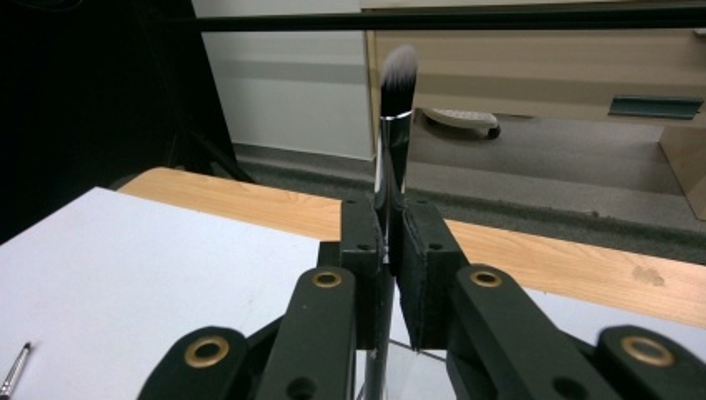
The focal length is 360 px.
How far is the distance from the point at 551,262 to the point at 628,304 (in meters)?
0.070

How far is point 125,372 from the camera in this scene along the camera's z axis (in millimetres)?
293

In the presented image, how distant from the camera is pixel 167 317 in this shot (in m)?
0.334

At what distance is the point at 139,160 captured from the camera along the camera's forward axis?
4.557ft

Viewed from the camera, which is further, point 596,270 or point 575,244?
point 575,244

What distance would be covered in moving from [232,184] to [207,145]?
1.048 m

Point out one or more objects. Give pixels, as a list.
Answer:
- black white-tipped makeup brush (395, 125)

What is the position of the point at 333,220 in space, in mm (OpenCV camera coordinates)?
(-23, 26, 451)

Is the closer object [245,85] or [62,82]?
[62,82]

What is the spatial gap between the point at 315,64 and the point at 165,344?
1278 millimetres

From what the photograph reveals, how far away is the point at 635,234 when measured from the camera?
118.7cm

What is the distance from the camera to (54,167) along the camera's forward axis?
44.39 inches

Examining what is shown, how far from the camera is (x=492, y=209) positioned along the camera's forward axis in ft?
4.439

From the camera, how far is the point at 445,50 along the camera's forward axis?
123.2cm

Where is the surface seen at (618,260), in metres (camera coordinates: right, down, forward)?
(0.266, 0.061, 0.358)

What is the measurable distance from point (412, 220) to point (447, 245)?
1.5cm

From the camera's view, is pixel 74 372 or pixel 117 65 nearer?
pixel 74 372

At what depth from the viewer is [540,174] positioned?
1502 mm
